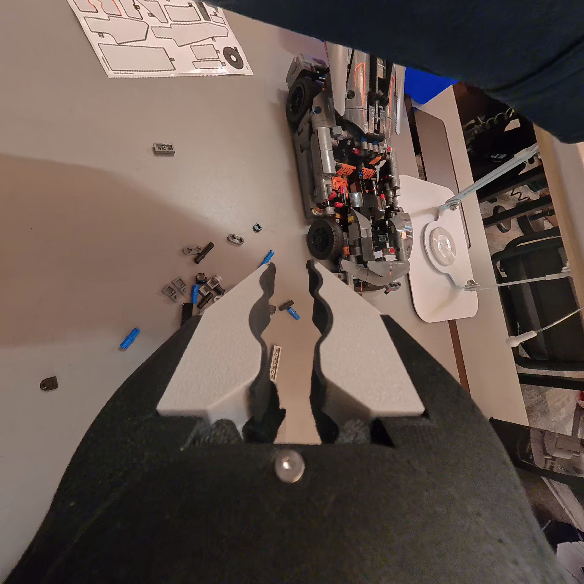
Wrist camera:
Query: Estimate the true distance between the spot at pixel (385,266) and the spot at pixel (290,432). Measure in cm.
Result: ~18.7 centimetres
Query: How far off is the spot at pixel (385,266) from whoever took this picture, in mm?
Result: 263 millimetres, roughly.
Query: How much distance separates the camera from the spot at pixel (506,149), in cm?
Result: Close to 167.9 centimetres.
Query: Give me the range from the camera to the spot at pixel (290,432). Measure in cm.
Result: Estimated at 24.1 centimetres.
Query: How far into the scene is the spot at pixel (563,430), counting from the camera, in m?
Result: Maybe 2.119 metres.
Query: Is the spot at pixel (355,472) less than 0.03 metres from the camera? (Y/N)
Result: N
